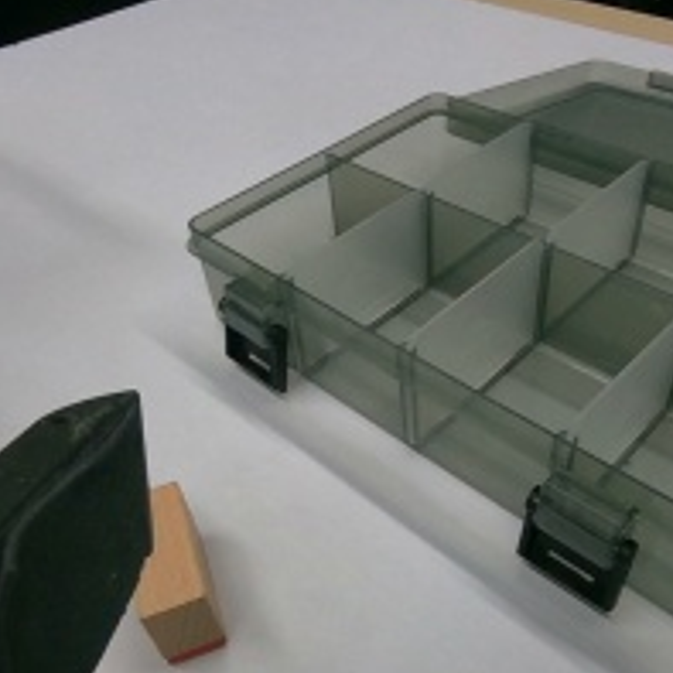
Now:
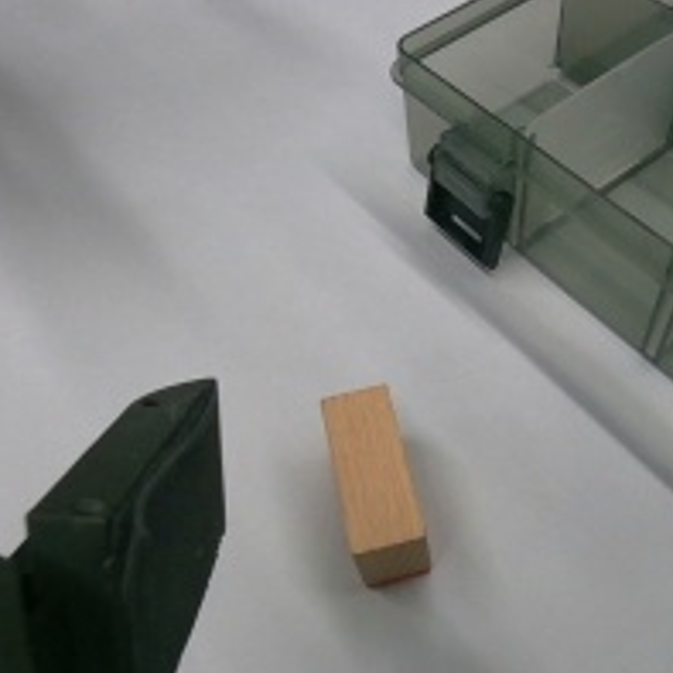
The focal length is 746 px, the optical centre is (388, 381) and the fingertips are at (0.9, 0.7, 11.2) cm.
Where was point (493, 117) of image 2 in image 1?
[261, 269]
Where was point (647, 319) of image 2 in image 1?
[399, 412]
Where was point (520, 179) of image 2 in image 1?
[291, 314]
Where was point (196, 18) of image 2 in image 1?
[35, 222]
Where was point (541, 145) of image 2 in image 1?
[299, 285]
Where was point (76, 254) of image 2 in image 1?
out of view
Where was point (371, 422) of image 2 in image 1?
[163, 512]
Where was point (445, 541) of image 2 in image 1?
[239, 614]
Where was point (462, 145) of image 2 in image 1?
[244, 294]
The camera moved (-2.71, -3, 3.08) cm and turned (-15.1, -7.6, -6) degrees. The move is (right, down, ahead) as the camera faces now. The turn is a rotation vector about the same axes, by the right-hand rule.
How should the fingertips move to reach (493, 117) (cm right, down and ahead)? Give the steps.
In image 1: (261, 269)
Lens distortion: small
Corrected for the turn = (261, 269) rotated by (15.1, 7.6, 6) degrees = (379, 49)
Shift in x = 379 − 493 = -114 px
Pixels from centre = 379 − 388 = -9 px
Depth = (focal length × move right − pixels from centre × move ahead) ÷ shift = (746 × (-2.71) − (-9) × 3.08) ÷ (-114) = (-2021.66 − (-27.72)) ÷ (-114) = -1993.94 ÷ (-114) = 17.5 cm
Right of the camera = (x − centre x) × depth ÷ focal length = (493 − 388) × 17.5 ÷ 746 = 2.5 cm
Down from the camera = (y − centre y) × depth ÷ focal length = (117 − 381) × 17.5 ÷ 746 = -6.2 cm
From the fingertips = (right, down, depth) − fingertips = (2.5, -6.2, 17.5) − (0.9, 0.7, 11.2) = (1.6, -6.9, 6.3) cm
Between the fingers? no
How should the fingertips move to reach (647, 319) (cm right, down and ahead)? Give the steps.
In image 1: (399, 412)
Lens distortion: small
Corrected for the turn = (399, 412) rotated by (15.1, 7.6, 6) degrees = (508, 218)
Shift in x = 508 − 647 = -139 px
Pixels from centre = 508 − 388 = 120 px
Depth = (focal length × move right − pixels from centre × move ahead) ÷ shift = (746 × (-2.71) − 120 × 3.08) ÷ (-139) = (-2021.66 − 369.6) ÷ (-139) = -2391.26 ÷ (-139) = 17.2 cm
Right of the camera = (x − centre x) × depth ÷ focal length = (647 − 388) × 17.2 ÷ 746 = 6.0 cm
Down from the camera = (y − centre y) × depth ÷ focal length = (319 − 381) × 17.2 ÷ 746 = -1.4 cm
From the fingertips = (right, down, depth) − fingertips = (6.0, -1.4, 17.2) − (0.9, 0.7, 11.2) = (5.1, -2.1, 6.0) cm
Between the fingers? no
